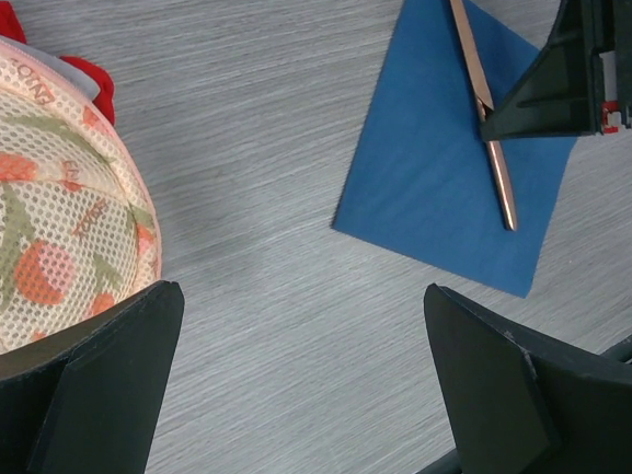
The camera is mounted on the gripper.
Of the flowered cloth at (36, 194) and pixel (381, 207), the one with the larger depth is pixel (381, 207).
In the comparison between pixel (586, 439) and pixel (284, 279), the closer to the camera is pixel (586, 439).
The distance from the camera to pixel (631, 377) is 7 centimeters.
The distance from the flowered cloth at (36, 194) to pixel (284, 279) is 16 centimeters.
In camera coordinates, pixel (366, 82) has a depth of 30 centimeters.
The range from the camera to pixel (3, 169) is 16 centimeters.
